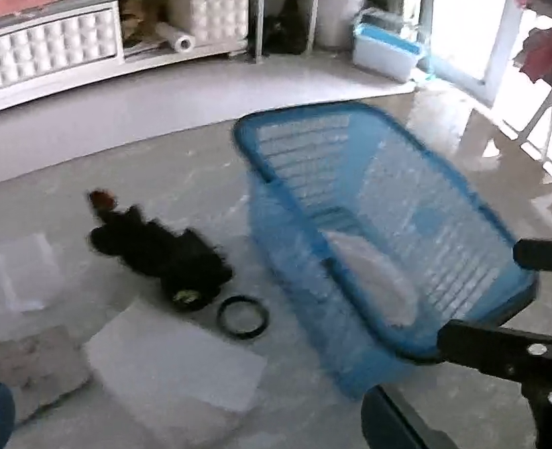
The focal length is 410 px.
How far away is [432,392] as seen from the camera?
327 millimetres

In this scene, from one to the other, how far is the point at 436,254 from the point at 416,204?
2.03 inches

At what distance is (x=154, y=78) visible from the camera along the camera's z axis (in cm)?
154.6

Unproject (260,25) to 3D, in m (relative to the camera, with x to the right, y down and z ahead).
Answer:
(-0.028, -0.863, 1.642)

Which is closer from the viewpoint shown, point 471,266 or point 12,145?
point 471,266

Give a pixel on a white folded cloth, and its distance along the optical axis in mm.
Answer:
(179, 371), 277 mm

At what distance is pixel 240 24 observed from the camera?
5.392ft

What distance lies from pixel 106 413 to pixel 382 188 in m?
0.34

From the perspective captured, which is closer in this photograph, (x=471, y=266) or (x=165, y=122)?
(x=471, y=266)

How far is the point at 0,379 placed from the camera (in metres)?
0.27

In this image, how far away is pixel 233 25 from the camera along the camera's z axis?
64.19 inches

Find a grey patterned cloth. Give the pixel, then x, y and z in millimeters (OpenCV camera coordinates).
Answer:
(38, 368), at (-193, 119, 283)

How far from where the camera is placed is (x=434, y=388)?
1.082 ft

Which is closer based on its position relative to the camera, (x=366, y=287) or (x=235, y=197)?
(x=366, y=287)

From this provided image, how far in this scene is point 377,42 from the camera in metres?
1.72

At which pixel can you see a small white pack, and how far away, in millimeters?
[28, 270], 341 millimeters

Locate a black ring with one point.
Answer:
[243,317]

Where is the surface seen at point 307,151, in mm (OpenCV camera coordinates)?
(33, -73, 409)

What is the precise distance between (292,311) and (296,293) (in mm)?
19

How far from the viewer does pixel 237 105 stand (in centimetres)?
145.5

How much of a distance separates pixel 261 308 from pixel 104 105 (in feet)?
4.23
